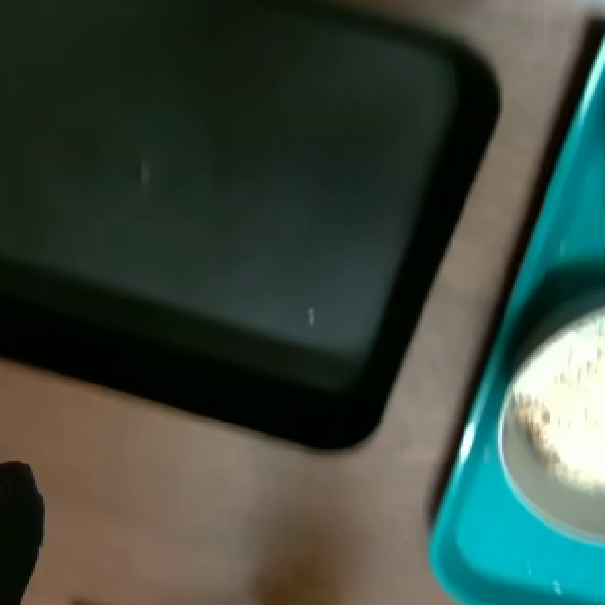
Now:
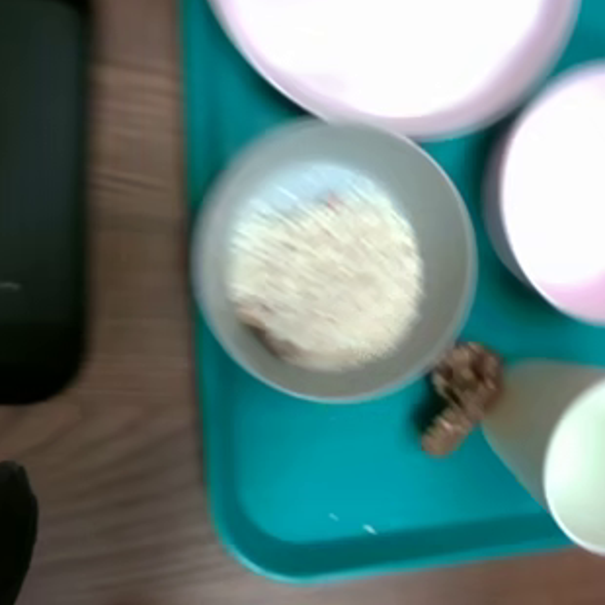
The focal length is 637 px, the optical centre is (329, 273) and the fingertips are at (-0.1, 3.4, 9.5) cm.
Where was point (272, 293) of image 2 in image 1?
[557, 400]
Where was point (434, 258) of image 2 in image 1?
out of view
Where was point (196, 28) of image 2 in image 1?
[583, 120]
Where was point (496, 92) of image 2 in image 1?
out of view
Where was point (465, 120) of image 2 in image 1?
out of view
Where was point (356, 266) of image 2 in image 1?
out of view
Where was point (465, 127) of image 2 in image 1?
out of view
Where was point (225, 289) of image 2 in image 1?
[517, 383]
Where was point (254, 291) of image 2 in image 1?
[542, 394]
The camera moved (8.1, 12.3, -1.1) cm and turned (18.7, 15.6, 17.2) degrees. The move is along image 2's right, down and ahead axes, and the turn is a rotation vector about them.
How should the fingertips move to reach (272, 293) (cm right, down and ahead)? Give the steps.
Same point in image 1: (557, 400)
Lens distortion: small
With the camera's turn undone = (557, 400) rotated by (-18.7, -15.6, -17.2) degrees = (449, 566)
Shift in y = 566 − 293 = 273 px
Pixels from centre = 566 − 273 = 293 px
Depth = (focal length × move down − pixels from centre × move ahead) ÷ shift = (637 × 12.3 − 293 × (-1.1)) ÷ 273 = (7835.1 − (-322.3)) ÷ 273 = 8157.4 ÷ 273 = 29.9 cm
Right of the camera = (x − centre x) × depth ÷ focal length = (272 − 329) × 29.9 ÷ 637 = -2.7 cm
Down from the camera = (y − centre y) × depth ÷ focal length = (293 − 273) × 29.9 ÷ 637 = 0.9 cm
From the fingertips = (right, down, depth) − fingertips = (-2.7, 0.9, 29.9) − (-0.1, 3.4, 9.5) = (-2.6, -2.5, 20.4) cm
Between the fingers? no
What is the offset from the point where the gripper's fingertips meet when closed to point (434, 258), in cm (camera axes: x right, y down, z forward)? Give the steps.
Same point in image 1: out of view, so can't triangulate
Depth ≈ 30.4 cm
Right of the camera = (x − centre x) × depth ÷ focal length = (434 − 329) × 30.4 ÷ 637 = 5.0 cm
Down from the camera = (y − centre y) × depth ÷ focal length = (258 − 273) × 30.4 ÷ 637 = -0.7 cm
From the fingertips = (right, down, depth) − fingertips = (5.0, -0.7, 30.4) − (-0.1, 3.4, 9.5) = (5.1, -4.1, 20.9) cm
Between the fingers? no
